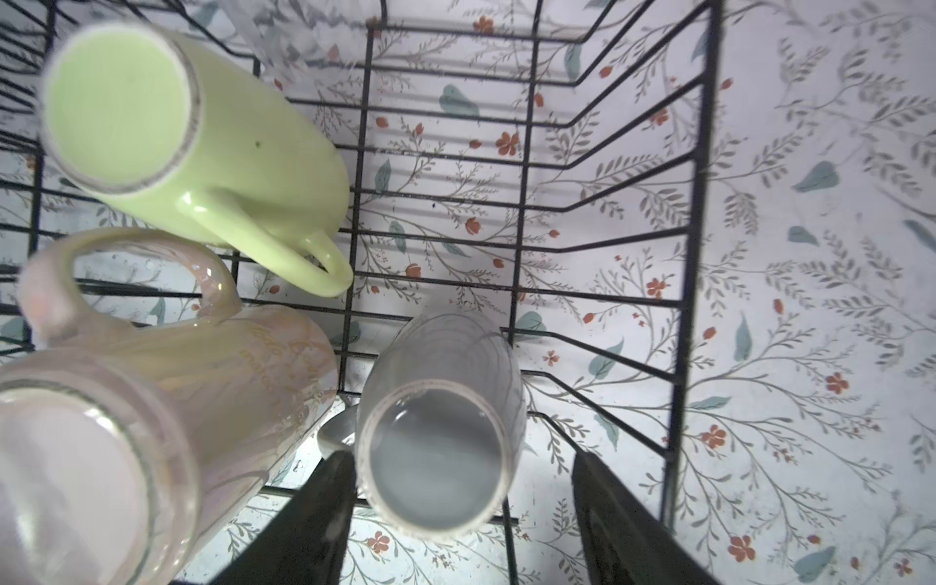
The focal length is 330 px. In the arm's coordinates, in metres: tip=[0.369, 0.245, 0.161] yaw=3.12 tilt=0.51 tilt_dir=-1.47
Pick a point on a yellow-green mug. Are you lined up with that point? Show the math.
Yellow-green mug: at (167, 132)
Where the gripper would land: (464, 447)
Offset right in the picture ≈ -0.101 m
Offset up in the picture ≈ 0.099 m
Picture right, in the arm's axes = (cos(yaw), sin(yaw)) = (cos(3.12), sin(3.12)) = (-1.000, 0.022)
Picture up, in the arm's axes = (-sin(yaw), cos(yaw)) = (-0.022, -1.000)
Move = offset right * picture right + offset up * picture up = -0.101 * (-1.000, 0.022) + 0.099 * (-0.022, -1.000) = (0.099, -0.101) m
Target = tip + move = (0.369, 0.245) + (0.099, -0.101) = (0.468, 0.144) m
Distance to move = sqrt(0.099^2 + (-0.101)^2) = 0.141 m
Lined up (within 0.02 m)? 0.141 >= 0.02, so no
